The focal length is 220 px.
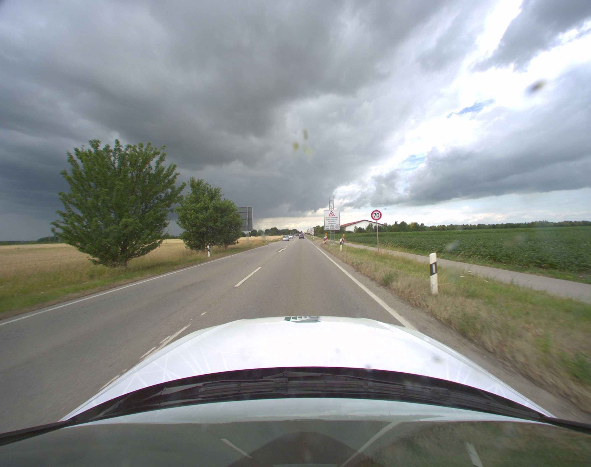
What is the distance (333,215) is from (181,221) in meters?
16.9

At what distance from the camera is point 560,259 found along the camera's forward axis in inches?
335

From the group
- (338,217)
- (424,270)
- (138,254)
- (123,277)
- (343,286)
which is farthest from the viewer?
(338,217)

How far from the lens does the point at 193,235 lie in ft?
66.5

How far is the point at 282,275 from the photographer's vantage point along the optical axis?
8.14 m

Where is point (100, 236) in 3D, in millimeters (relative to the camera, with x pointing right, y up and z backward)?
(-8882, -177, -9843)

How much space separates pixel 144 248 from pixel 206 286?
239 inches

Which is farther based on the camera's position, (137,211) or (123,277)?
(137,211)

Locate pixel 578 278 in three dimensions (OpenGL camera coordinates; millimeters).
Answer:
(9278, -1519, -7369)

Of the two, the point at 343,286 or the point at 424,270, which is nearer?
the point at 343,286

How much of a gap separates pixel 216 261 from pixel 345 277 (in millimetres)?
9207

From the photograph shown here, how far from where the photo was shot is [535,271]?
8487 millimetres

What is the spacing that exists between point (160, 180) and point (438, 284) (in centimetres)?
1350

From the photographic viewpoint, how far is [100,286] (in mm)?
7173

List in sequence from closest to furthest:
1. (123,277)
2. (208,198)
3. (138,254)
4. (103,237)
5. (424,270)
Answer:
(424,270) < (123,277) < (103,237) < (138,254) < (208,198)

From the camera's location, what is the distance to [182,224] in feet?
61.6

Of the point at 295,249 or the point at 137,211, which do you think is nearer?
the point at 137,211

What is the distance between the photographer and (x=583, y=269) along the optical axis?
7.87 m

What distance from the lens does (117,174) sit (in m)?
10.8

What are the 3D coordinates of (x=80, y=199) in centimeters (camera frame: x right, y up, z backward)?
(-936, 137, -944)

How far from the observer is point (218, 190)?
71.8 ft

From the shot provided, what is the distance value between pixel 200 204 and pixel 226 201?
2.95 meters

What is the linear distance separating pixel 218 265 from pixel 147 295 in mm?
5858
